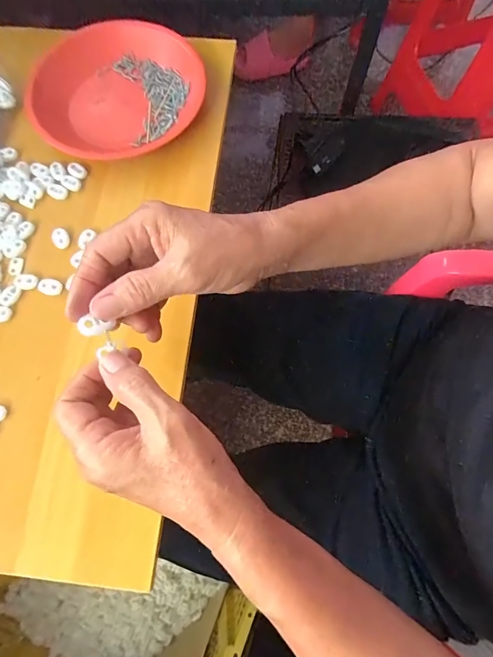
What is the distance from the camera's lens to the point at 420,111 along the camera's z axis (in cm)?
109.0

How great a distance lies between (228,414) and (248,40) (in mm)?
1039

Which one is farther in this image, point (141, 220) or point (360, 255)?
point (360, 255)

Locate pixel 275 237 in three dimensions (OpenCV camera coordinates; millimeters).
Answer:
(20, -62, 246)

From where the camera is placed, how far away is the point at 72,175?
0.39 metres

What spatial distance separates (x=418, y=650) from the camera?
0.23 metres

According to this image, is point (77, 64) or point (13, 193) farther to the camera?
point (77, 64)

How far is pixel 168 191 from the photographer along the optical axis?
42.8cm

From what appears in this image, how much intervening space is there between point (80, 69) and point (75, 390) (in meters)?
0.42

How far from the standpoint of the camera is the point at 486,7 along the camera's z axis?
90.3 cm

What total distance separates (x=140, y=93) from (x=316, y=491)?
0.52 m

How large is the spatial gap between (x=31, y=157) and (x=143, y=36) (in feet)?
0.65

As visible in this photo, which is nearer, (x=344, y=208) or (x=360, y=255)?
(x=344, y=208)

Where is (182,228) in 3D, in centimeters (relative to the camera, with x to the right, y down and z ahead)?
(-4.0, -6.2, 22.4)

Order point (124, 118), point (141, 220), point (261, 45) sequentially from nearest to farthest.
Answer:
point (141, 220) → point (124, 118) → point (261, 45)

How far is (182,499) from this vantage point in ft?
0.65

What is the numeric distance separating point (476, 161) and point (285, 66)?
1028 millimetres

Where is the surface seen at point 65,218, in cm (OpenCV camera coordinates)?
(-19.0, -11.6, 37.7)

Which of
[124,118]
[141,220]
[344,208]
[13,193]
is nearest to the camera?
[141,220]

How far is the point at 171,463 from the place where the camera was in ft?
0.64

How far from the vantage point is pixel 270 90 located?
1120mm

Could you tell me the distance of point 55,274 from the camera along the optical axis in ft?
1.18

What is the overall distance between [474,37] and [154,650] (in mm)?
1616
